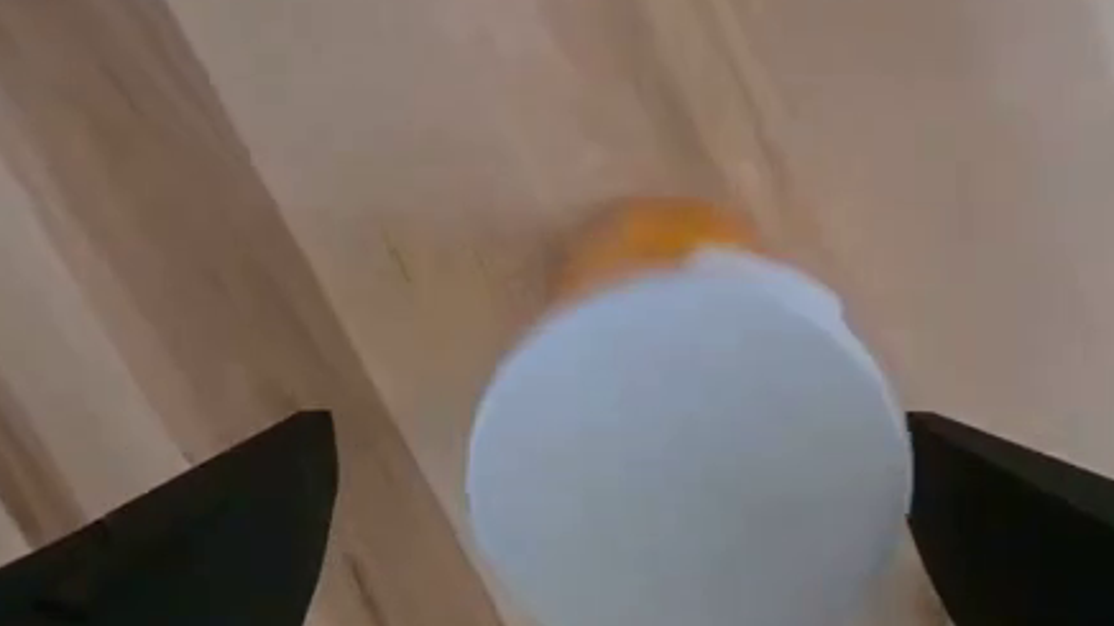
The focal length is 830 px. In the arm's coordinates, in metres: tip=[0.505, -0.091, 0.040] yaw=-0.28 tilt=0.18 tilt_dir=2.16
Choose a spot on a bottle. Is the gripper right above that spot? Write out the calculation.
Bottle: at (691, 453)
Where the gripper would land: (626, 442)
Gap right in the picture ~ 0.007 m
Gap up in the picture ~ 0.010 m
Picture right, in the arm's axes = (cos(yaw), sin(yaw)) = (cos(-0.28), sin(-0.28)) = (0.961, -0.276)
Picture up, in the arm's axes = (-sin(yaw), cos(yaw)) = (0.276, 0.961)
Move = gap right * picture right + gap up * picture up = 0.007 * (0.961, -0.276) + 0.010 * (0.276, 0.961) = (0.009, 0.008) m
Target = tip + move = (0.505, -0.091) + (0.009, 0.008) = (0.514, -0.083) m
Length of the move = sqrt(0.009**2 + 0.008**2) = 0.012 m
Lined up (within 0.02 m)? 0.012 < 0.02, so yes
